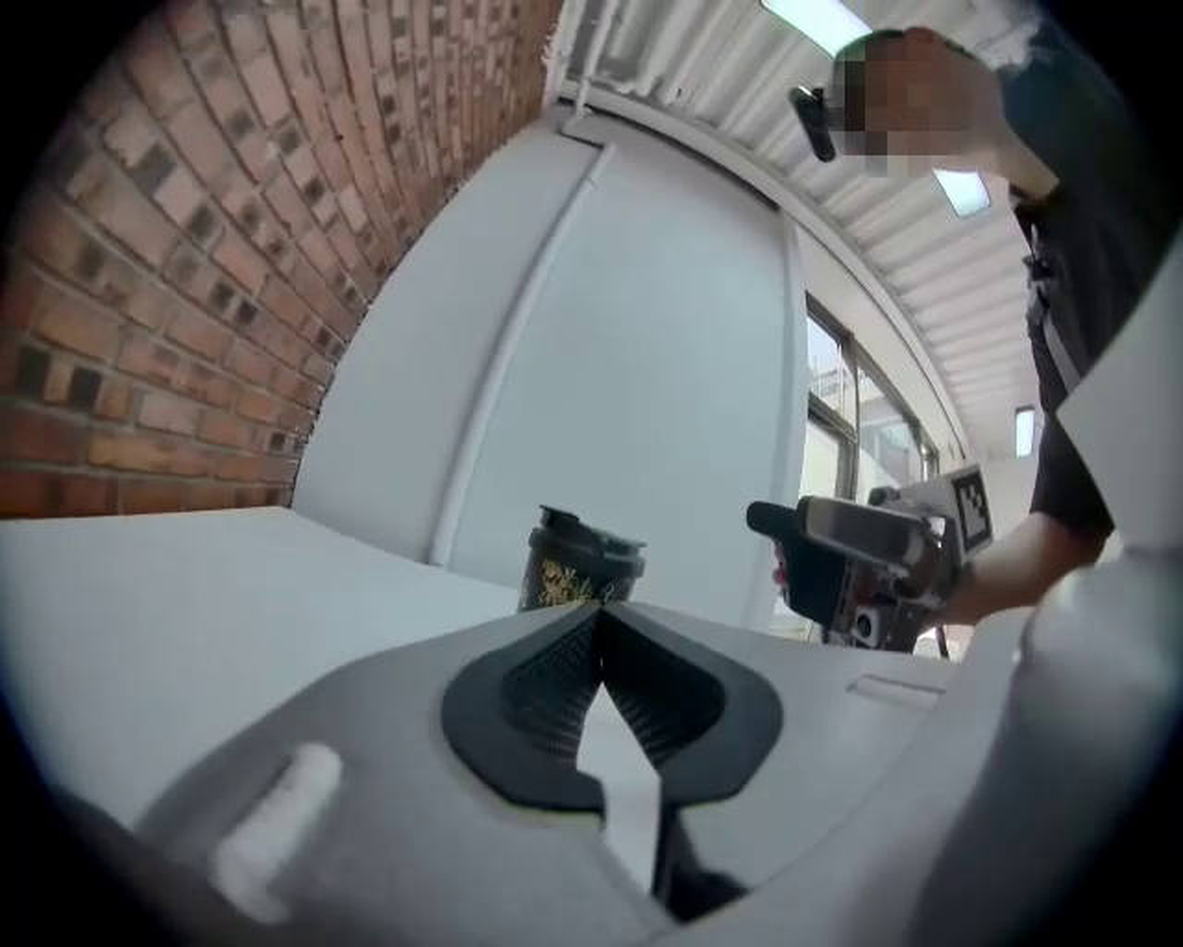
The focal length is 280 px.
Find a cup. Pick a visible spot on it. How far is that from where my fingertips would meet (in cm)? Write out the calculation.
Where the fingertips would meet: at (613, 594), depth ≈ 11.0 cm
Cup: at (581, 559), depth ≈ 16.8 cm
Forward = object depth - fingertip depth = 16.8 - 11.0 = 5.8 cm
Right of the fingertips ≈ -1.6 cm
Down from the fingertips ≈ 0.5 cm
Distance = √(forward² + right² + down²) = √(5.8² + (-1.6)² + 0.5²) = 6.0 cm
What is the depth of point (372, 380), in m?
0.535
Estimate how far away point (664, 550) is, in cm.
69.7
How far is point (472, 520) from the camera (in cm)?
58.2
